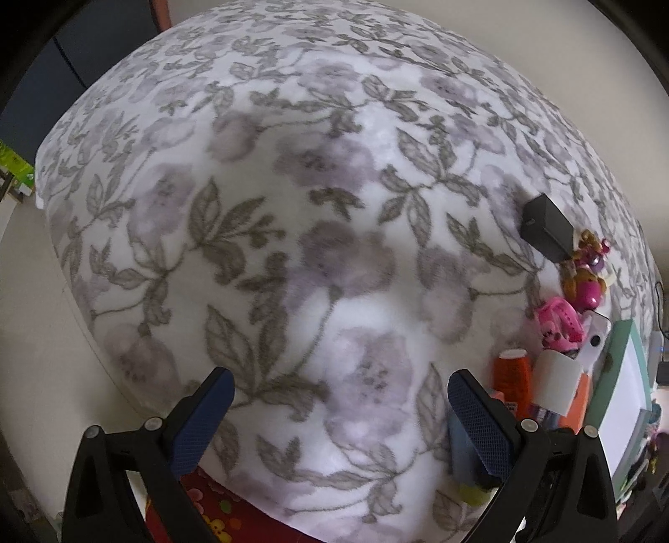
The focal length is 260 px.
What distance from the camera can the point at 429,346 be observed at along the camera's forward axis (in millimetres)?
153

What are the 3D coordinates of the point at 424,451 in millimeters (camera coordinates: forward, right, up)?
(140, 56, -104)

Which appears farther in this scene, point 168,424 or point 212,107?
point 212,107

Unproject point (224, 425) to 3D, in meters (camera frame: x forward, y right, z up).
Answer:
(0.132, -0.070, -0.080)

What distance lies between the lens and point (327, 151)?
0.552 feet

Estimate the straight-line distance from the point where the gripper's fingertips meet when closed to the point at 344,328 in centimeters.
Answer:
2.4

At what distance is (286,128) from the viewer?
169 millimetres

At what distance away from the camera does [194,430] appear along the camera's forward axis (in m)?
0.068

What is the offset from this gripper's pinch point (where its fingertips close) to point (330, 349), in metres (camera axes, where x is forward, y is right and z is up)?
(0.016, -0.004, 0.002)

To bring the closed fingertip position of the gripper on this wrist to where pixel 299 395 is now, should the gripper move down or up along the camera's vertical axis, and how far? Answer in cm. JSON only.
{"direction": "down", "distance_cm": 2.5}

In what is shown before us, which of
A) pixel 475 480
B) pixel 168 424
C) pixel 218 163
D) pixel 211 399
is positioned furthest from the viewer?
pixel 218 163

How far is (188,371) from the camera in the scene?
0.136 metres

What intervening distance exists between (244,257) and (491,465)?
0.164m

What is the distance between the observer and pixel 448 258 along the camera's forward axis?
0.164 m

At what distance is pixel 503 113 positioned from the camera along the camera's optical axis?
204 mm

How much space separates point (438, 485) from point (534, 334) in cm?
13.8

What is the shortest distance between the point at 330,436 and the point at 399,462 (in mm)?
51

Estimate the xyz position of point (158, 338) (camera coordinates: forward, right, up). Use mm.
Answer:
(136, -118, -29)

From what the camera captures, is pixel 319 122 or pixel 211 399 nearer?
pixel 211 399

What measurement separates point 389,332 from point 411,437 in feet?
0.232

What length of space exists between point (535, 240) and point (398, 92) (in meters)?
0.187

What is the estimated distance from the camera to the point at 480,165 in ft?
0.599

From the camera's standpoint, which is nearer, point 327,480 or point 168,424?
point 168,424

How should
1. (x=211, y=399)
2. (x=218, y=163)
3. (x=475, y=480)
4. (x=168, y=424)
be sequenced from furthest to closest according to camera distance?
(x=218, y=163) > (x=475, y=480) > (x=211, y=399) > (x=168, y=424)

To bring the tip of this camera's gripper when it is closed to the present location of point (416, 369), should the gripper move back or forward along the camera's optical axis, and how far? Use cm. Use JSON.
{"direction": "forward", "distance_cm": 1.9}

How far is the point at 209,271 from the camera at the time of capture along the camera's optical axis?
147 millimetres

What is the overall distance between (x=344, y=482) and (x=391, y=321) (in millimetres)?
110
